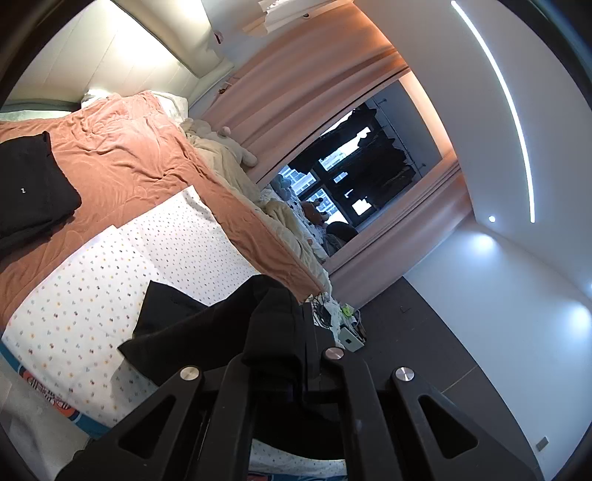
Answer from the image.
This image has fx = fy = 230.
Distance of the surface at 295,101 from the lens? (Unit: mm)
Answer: 1507
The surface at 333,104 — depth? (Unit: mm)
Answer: 1535
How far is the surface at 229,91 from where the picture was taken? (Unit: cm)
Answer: 141.9
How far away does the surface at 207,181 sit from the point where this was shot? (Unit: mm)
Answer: 1003
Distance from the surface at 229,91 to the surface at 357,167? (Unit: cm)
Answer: 158.9
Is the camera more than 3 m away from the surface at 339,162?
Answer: No
